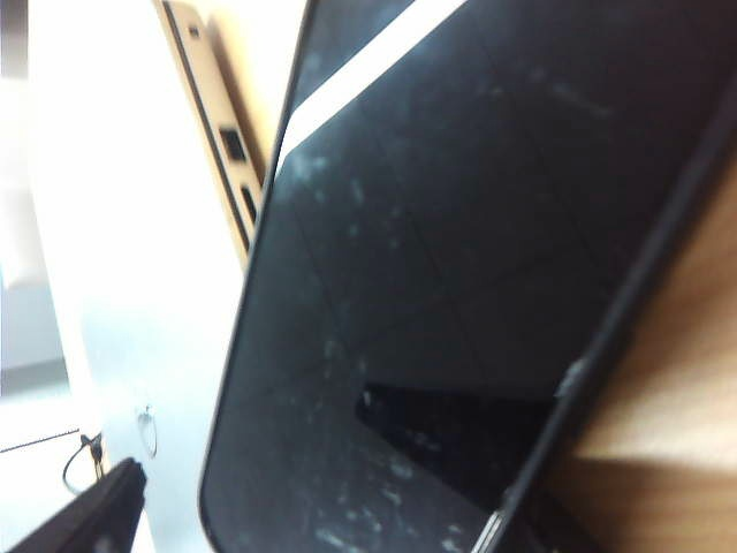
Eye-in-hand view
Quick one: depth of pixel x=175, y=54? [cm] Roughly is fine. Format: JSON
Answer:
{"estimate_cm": 17}
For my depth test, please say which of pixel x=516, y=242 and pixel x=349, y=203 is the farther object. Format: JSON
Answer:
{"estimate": "pixel x=349, y=203"}
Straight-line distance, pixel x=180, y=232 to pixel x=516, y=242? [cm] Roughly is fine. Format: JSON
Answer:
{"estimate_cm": 14}
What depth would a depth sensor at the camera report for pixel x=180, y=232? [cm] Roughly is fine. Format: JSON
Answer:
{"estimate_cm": 18}
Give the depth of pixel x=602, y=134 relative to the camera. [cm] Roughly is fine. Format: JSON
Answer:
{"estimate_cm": 7}
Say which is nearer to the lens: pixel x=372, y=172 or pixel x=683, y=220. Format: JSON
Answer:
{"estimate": "pixel x=683, y=220"}
